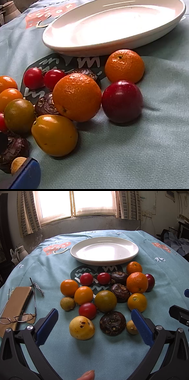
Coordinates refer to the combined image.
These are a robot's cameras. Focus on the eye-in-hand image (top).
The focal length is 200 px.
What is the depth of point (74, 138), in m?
0.168
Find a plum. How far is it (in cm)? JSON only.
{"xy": [122, 101], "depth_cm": 17.5}
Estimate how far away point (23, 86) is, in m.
0.271
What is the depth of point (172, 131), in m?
0.168
